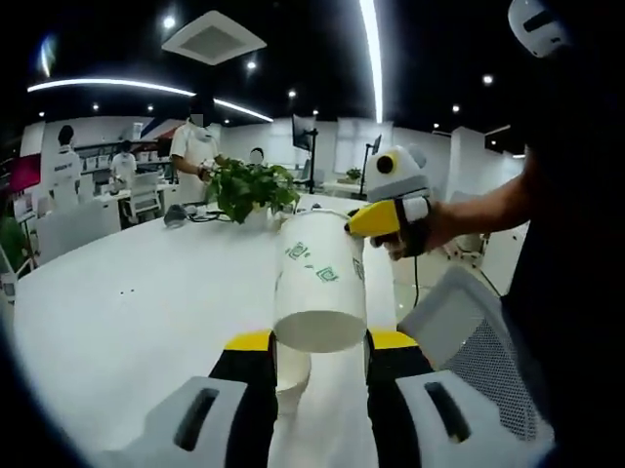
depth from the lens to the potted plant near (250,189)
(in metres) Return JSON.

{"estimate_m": 0.738}

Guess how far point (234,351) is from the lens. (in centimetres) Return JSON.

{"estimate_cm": 8.0}

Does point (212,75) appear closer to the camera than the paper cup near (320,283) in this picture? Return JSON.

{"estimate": false}

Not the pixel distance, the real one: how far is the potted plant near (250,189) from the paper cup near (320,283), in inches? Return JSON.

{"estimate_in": 27.9}

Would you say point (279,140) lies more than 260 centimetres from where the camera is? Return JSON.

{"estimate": true}

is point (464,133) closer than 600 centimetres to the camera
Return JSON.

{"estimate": true}

